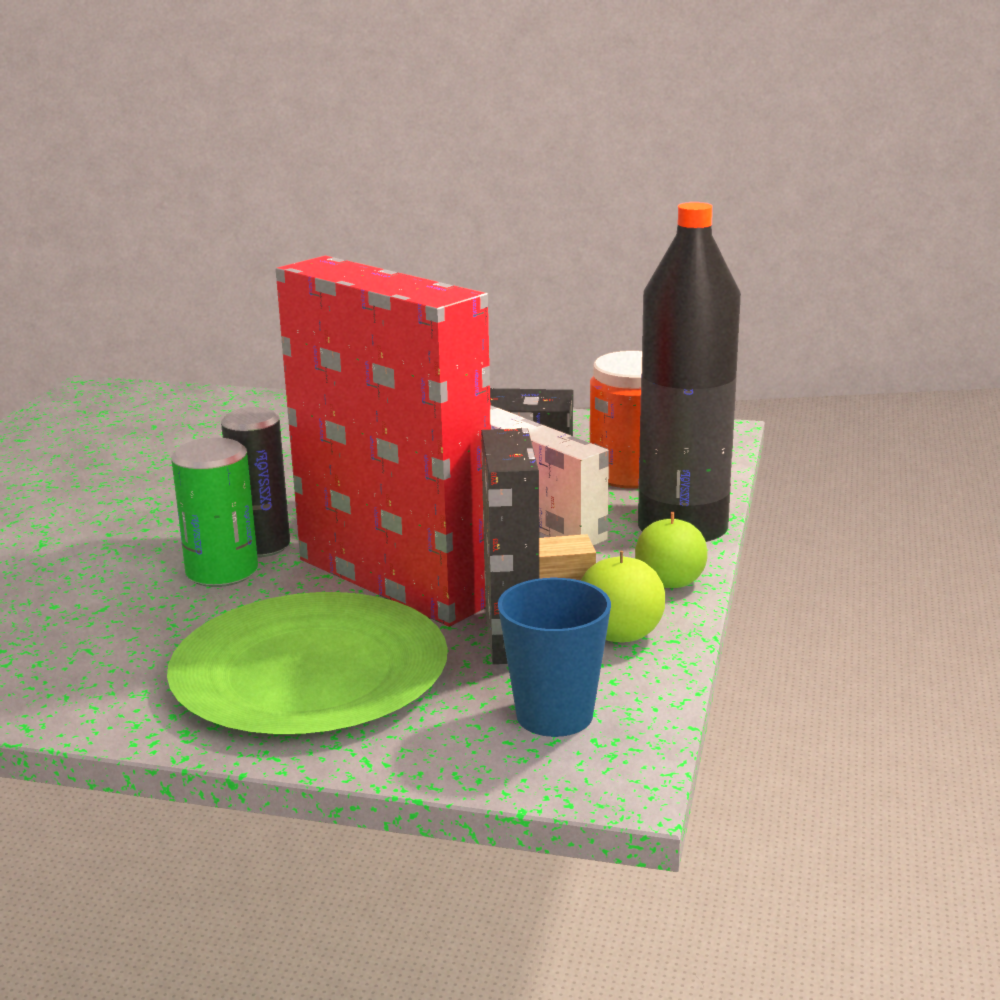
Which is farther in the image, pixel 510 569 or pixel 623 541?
pixel 623 541

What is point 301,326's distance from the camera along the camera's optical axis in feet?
3.908

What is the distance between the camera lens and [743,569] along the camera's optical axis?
9.561 ft

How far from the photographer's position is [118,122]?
342.3cm

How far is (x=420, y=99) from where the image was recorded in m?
3.463

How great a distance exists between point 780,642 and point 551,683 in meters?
1.711

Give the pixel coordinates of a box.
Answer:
(388, 430)

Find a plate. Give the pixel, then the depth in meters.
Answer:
(307,662), 1.124 meters

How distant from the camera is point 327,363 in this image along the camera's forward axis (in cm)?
118.2

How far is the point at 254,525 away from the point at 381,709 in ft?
1.043

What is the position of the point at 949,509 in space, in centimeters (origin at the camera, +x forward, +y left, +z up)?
(317.1, -102.3, -2.2)

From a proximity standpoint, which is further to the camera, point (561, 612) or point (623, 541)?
point (623, 541)

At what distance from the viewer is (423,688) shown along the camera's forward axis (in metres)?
1.064

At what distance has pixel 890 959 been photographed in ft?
6.095

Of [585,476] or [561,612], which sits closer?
[561,612]

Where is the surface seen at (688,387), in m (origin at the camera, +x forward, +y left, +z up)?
(1.258, -0.170, 0.102)

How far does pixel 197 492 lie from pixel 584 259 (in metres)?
2.572

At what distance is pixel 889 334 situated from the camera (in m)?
3.821

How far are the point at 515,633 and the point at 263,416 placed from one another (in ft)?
1.314
